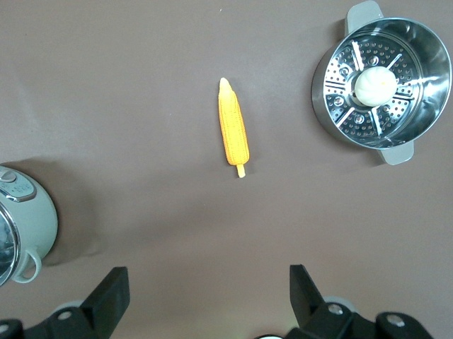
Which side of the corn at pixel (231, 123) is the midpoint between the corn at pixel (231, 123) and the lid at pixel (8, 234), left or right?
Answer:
Left
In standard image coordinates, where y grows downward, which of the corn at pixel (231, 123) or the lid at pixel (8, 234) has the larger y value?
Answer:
The lid
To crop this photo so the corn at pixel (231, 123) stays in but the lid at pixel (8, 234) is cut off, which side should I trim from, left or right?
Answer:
Left
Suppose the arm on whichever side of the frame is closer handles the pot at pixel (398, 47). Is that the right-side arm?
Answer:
Yes
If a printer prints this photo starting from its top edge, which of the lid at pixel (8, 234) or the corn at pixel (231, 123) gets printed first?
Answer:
The corn
